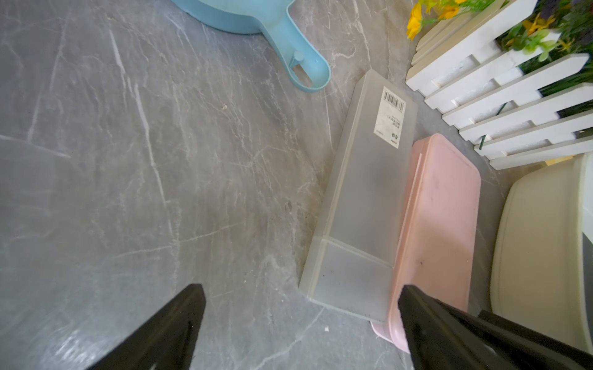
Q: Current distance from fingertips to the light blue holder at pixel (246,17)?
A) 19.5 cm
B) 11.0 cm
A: A
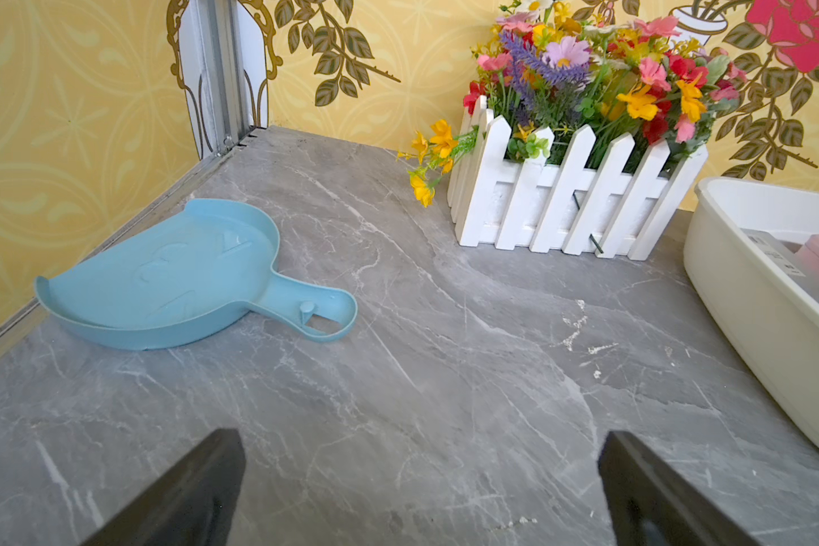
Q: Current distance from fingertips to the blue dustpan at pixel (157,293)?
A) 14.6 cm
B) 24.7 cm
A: B
